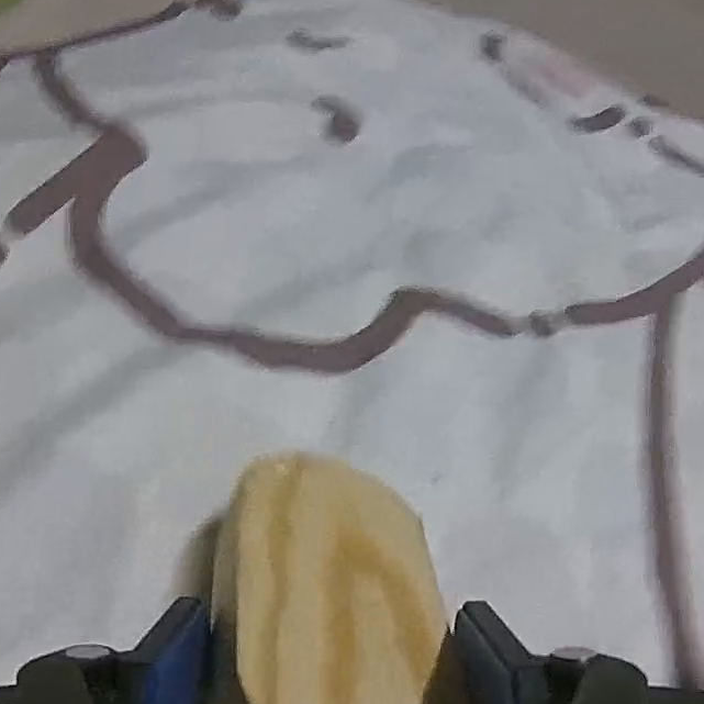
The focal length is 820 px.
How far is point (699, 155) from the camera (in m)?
0.42
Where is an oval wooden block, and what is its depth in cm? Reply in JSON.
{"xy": [336, 637], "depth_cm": 14.0}
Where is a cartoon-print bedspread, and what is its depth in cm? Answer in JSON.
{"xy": [226, 242], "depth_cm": 26.9}
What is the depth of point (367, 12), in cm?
41.9
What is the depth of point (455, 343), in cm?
26.9
